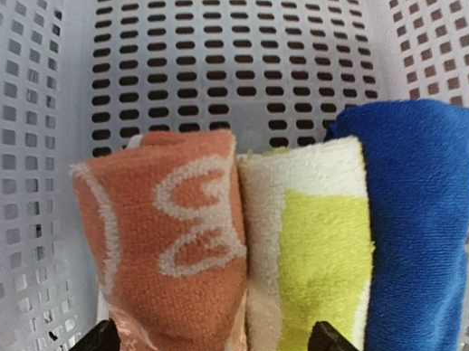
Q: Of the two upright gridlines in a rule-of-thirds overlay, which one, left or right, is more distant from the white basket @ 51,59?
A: right
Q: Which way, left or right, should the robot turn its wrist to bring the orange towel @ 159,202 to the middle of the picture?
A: left
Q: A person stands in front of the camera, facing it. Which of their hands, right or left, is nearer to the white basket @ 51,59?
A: right
